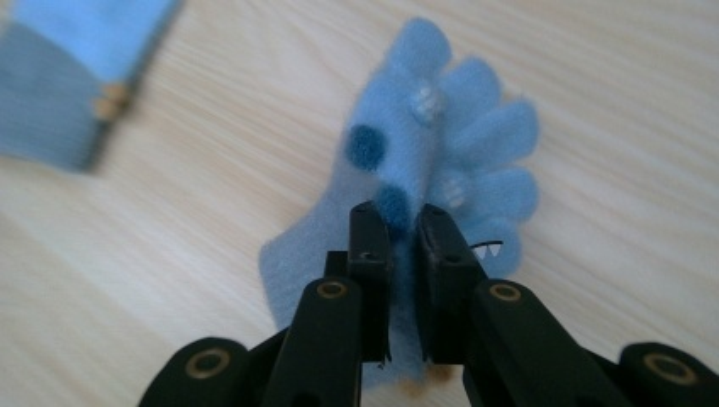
Answer this for the image: point (568, 377) closer to the camera than point (691, 111)? -> Yes.
Who's closer to the camera, point (231, 95) or point (592, 340)? -> point (592, 340)
how far away is point (406, 92) from the camera in this shot
(Unit: millimetres) Number only. -> 91
Work out how far point (565, 72) is from the camera's viewpoint. (Unit: millimetres) Number only. -> 163
What's the distance between point (406, 92) and point (231, 95)? (Unit: millimetres) Number only. -> 115
Is point (189, 294) less than 100 mm from the camera? -> No.
